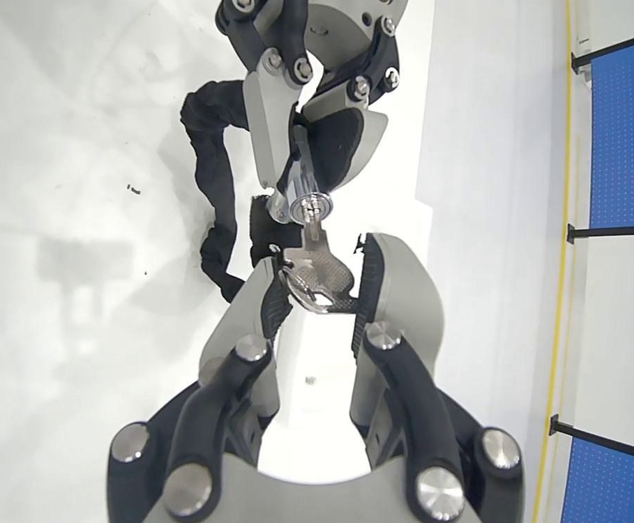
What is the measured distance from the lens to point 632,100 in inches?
88.24

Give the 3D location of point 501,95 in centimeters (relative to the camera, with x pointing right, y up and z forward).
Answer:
(107.5, 98.4, 187.2)

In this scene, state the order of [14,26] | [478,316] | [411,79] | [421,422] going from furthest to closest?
[478,316] → [411,79] → [14,26] → [421,422]

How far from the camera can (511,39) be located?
1947mm

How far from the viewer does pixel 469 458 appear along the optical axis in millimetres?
66

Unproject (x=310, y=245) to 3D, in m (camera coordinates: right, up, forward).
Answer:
(-0.004, 0.007, 0.139)

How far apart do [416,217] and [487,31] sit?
6.504ft

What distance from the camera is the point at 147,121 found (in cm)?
31.5

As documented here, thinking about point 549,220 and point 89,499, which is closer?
point 89,499

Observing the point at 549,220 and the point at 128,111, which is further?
the point at 549,220

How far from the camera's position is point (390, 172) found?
49.5 cm

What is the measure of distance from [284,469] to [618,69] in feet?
11.517

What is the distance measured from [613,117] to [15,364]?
3485 mm

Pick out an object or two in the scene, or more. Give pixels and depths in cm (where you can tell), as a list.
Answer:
- silver key [317, 273]: 13.2 cm
- black cable [215, 185]

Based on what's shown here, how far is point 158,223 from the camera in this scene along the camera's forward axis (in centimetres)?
32.6

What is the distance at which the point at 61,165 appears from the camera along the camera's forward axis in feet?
0.916

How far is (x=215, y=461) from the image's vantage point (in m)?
0.062

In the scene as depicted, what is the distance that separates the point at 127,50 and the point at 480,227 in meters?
1.807
